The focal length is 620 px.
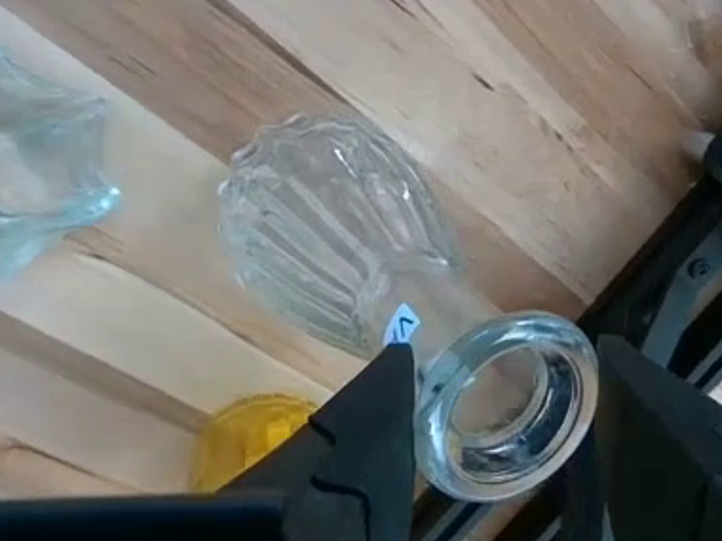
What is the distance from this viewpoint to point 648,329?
24.0cm

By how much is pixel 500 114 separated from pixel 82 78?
14.3 cm

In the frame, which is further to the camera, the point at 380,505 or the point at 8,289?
the point at 8,289

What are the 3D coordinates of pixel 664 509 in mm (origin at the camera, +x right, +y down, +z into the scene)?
(35, 28, 68)

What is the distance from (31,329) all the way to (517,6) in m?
0.209

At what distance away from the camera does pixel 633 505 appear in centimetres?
7.6

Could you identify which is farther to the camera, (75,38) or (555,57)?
(555,57)

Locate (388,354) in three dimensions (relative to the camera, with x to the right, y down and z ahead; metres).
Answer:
(0.005, 0.013, 0.099)

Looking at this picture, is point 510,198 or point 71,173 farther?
point 510,198

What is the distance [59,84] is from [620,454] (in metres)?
0.197

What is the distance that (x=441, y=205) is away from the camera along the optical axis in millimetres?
242

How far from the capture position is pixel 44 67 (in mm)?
203

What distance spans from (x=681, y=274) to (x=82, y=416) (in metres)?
0.245

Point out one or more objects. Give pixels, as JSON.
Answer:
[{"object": "clear vase", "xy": [388, 293]}]

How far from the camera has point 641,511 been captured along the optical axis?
0.243 ft

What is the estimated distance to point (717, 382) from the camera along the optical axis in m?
0.276

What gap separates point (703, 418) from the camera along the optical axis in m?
0.070

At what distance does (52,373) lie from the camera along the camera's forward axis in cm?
24.2
